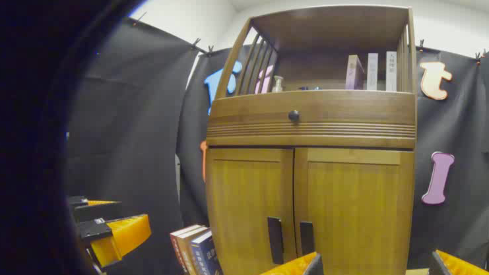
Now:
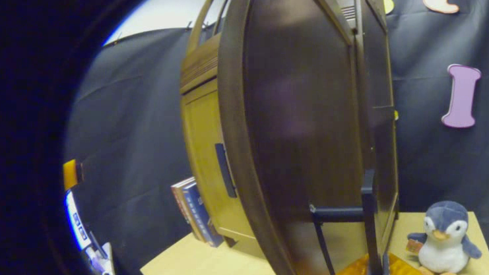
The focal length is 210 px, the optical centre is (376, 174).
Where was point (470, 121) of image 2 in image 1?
[442, 199]
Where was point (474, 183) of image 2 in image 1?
[440, 245]
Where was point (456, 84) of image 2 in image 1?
[435, 168]
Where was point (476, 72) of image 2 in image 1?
[451, 158]
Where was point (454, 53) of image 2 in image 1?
[437, 139]
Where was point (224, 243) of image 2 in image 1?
out of view
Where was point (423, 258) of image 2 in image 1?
out of view
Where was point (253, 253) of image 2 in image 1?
out of view
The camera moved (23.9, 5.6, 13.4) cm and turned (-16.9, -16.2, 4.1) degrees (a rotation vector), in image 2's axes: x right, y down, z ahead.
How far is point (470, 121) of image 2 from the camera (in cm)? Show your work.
In image 1: (442, 199)
Lens distortion: too large to triangulate
Estimated depth ≈ 79.5 cm
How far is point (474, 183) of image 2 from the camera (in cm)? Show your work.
In image 1: (440, 245)
Lens distortion: too large to triangulate
Estimated depth ≈ 88.8 cm
